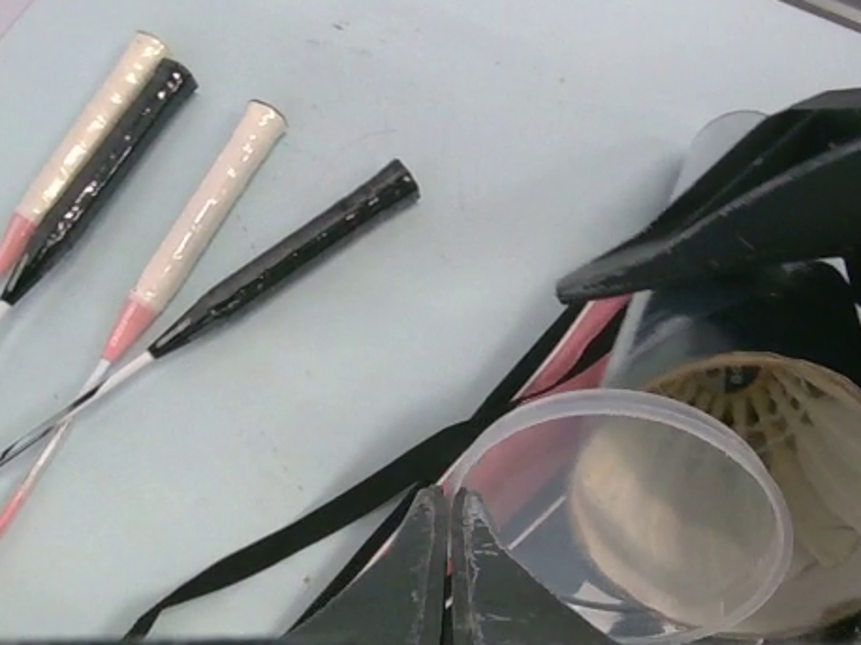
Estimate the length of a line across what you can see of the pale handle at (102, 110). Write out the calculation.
Physical span ≈ 16.6 cm
Edges: (24, 216), (156, 38)
Apparent span = sqrt((156 - 24)^2 + (216 - 38)^2) = 222 px
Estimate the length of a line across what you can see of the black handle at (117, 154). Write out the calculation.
Physical span ≈ 21.0 cm
Edges: (4, 301), (183, 69)
Apparent span = sqrt((183 - 4)^2 + (301 - 69)^2) = 293 px
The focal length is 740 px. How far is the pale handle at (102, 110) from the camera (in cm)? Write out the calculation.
Depth = focal length * physical span / apparent span = 740 * 16.6 / 222 = 55.3 cm
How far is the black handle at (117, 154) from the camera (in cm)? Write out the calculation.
Depth = focal length * physical span / apparent span = 740 * 21.0 / 293 = 53.0 cm
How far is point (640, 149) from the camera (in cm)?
51.0
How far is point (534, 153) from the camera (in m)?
0.515
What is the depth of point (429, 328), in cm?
48.6
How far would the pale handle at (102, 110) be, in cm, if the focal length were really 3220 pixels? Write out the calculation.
Depth = focal length * physical span / apparent span = 3220 * 16.6 / 222 = 240.8 cm
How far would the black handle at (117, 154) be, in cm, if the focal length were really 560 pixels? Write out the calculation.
Depth = focal length * physical span / apparent span = 560 * 21.0 / 293 = 40.1 cm
